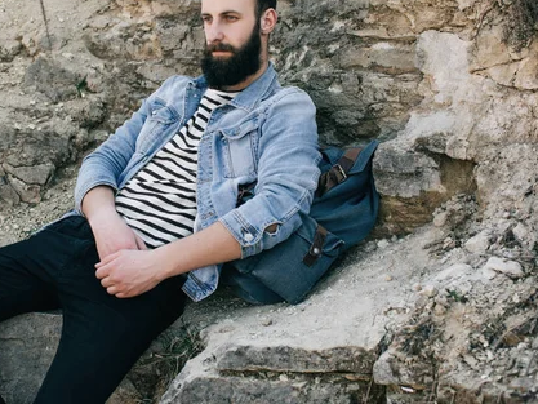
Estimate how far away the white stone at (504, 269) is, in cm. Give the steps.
Edges: (486, 260), (525, 274)
Actual size ≈ 14.8 cm
Size in the image = √((525 - 486)² + (274 - 260)²) = 41 px
Focal length ≈ 800 px
Depth = focal length · actual size / size in the image = 800 · 14.8 / 41 = 288.8 cm
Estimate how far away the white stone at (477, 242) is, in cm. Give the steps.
Edges: (463, 243), (490, 243)
Actual size ≈ 10.5 cm
Size in the image = 490 - 463 = 27 px
Depth = focal length · actual size / size in the image = 800 · 10.5 / 27 = 311.1 cm
